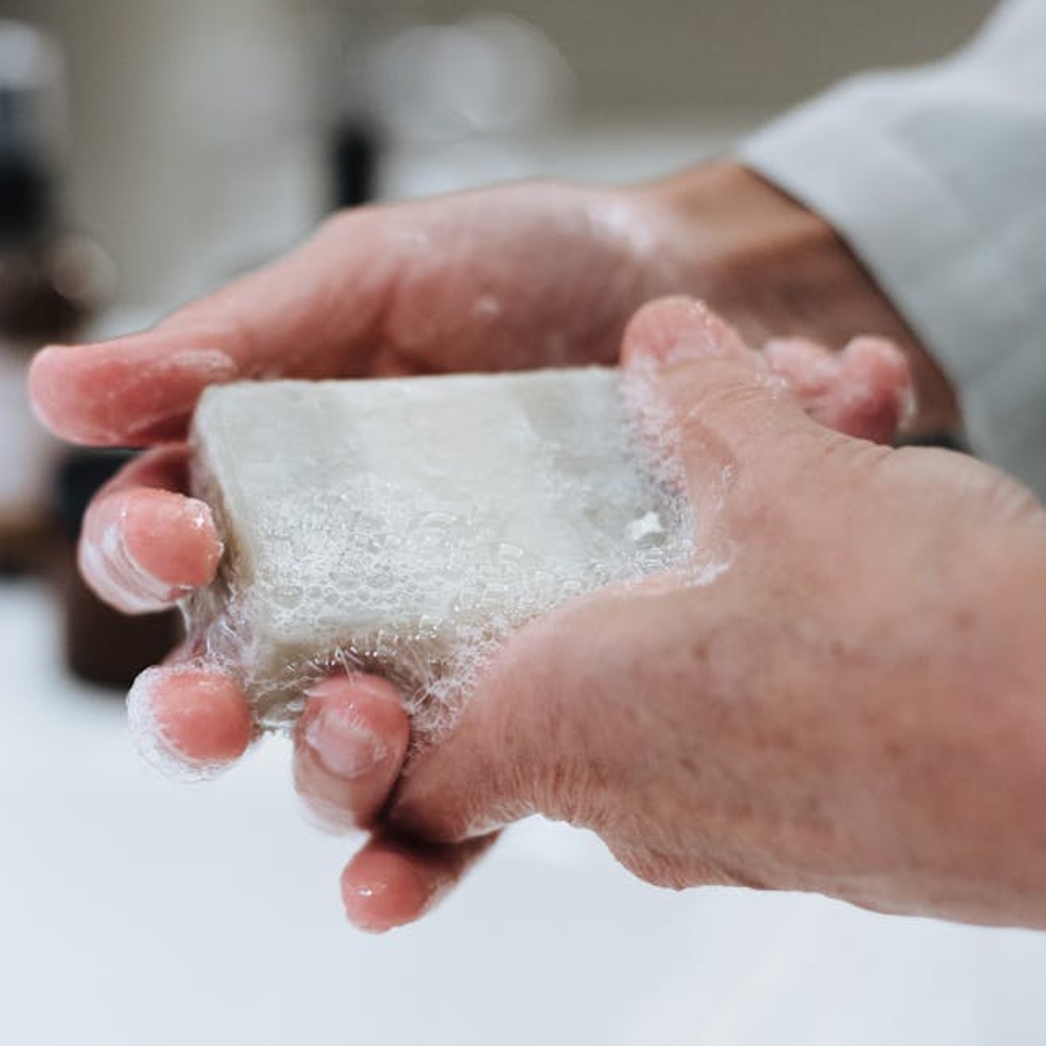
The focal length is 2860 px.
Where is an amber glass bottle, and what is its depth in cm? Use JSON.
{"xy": [5, 286], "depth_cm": 74.1}
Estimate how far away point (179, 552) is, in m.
0.522
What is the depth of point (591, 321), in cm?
64.6
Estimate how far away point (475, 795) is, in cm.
51.7
